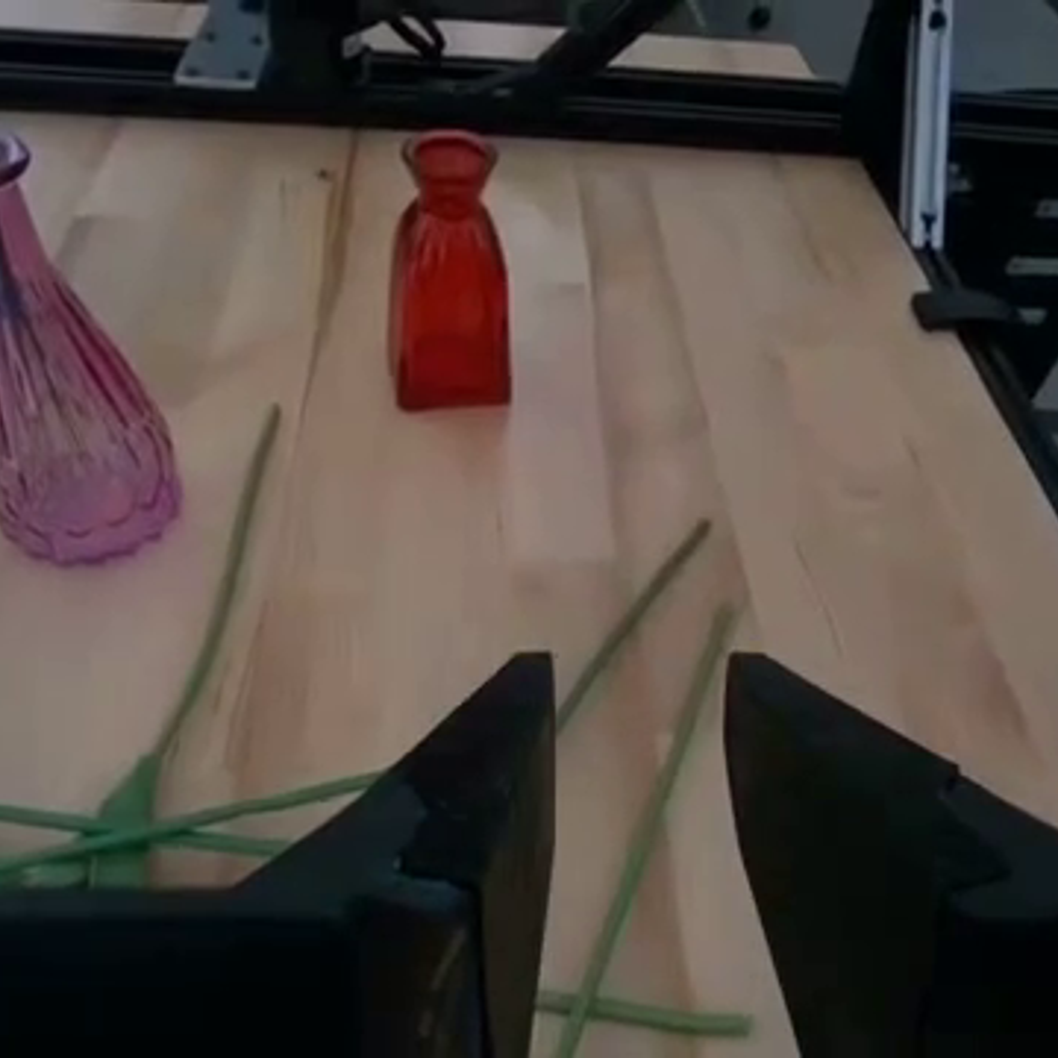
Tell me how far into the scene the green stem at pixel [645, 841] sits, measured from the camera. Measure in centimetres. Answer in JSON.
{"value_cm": 30.5}
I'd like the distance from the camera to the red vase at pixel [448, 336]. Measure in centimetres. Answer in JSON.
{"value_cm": 40.8}
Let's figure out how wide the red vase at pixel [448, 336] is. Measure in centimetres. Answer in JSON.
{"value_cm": 4.5}
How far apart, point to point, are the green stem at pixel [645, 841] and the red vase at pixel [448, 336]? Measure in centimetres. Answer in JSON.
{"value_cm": 22.4}
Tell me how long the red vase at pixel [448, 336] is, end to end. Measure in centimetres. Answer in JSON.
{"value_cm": 11.4}
